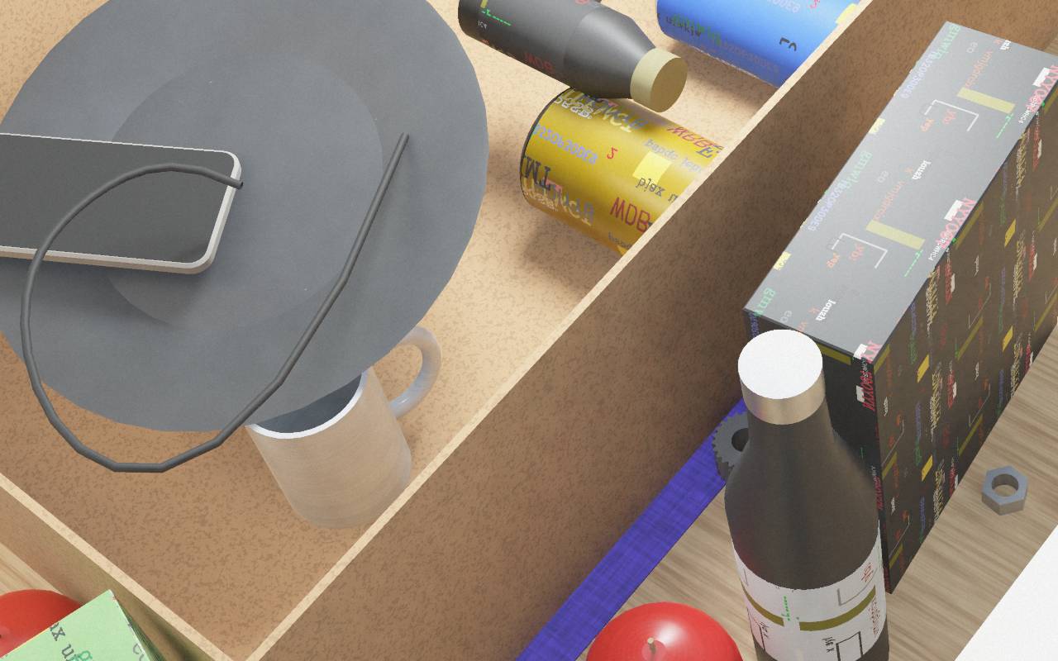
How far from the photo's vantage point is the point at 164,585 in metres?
0.937

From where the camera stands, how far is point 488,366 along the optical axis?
977 mm

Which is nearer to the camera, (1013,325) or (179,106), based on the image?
(1013,325)

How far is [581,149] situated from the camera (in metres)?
0.958

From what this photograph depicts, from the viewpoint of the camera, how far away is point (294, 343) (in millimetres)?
892

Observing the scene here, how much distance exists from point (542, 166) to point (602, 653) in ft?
0.921

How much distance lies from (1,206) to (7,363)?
136mm

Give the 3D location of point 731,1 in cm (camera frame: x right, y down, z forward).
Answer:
(11.0, -17.9, 101.4)

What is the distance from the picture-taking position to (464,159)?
906 mm

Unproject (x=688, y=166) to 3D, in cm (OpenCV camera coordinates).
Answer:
(8.0, -8.2, 93.3)

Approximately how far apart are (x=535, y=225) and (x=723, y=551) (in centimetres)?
23.1

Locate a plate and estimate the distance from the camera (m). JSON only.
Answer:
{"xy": [291, 213], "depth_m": 0.928}

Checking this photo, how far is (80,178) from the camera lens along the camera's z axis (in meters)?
0.941

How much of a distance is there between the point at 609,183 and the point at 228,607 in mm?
285

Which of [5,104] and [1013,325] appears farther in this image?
[5,104]

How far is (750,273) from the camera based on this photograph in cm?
88.0

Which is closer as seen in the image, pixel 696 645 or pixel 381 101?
pixel 696 645

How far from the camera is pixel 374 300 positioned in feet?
2.921
